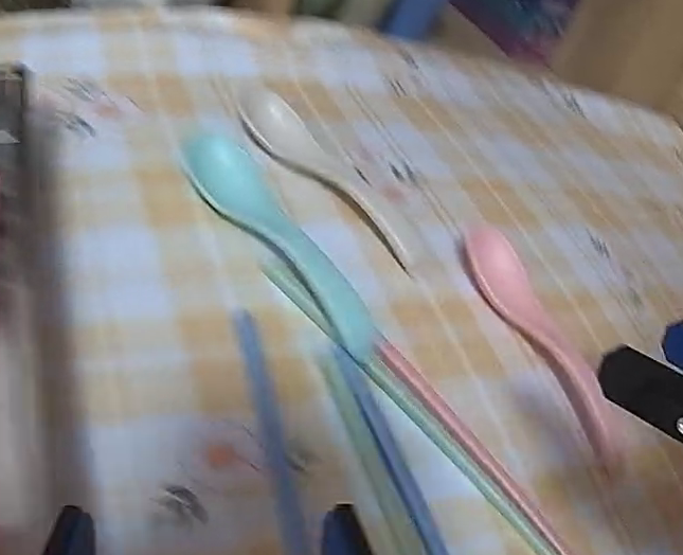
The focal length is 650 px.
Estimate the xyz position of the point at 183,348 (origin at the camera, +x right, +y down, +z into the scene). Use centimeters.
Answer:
(-6.4, 2.9, 26.0)

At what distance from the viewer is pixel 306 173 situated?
0.376 meters

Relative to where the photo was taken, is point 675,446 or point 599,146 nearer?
point 675,446

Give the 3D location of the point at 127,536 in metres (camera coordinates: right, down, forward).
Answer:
(-0.069, 0.086, 0.196)

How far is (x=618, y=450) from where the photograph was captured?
30.9 centimetres

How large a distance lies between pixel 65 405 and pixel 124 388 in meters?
0.024

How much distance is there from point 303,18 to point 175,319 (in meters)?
0.361

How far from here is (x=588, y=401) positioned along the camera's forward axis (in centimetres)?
30.4

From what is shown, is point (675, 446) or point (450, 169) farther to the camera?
point (450, 169)

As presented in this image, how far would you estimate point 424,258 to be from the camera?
345 millimetres

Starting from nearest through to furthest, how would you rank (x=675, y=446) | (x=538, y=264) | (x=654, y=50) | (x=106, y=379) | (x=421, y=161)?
(x=106, y=379) → (x=675, y=446) → (x=538, y=264) → (x=421, y=161) → (x=654, y=50)

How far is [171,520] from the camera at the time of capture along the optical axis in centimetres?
20.6

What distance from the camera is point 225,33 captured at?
46.5 cm

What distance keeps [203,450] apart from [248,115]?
0.693ft

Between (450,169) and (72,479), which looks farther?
(450,169)

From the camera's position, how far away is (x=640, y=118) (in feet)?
2.271

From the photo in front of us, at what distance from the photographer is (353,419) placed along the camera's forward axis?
263 mm

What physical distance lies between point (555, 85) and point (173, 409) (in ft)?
1.915

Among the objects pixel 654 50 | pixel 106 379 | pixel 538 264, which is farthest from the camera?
pixel 654 50

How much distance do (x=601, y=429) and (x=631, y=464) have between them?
2.7 centimetres

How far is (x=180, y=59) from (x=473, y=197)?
21.8 centimetres

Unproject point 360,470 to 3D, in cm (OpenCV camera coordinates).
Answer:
(0.9, 7.5, 24.7)

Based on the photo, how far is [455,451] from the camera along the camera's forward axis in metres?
0.269
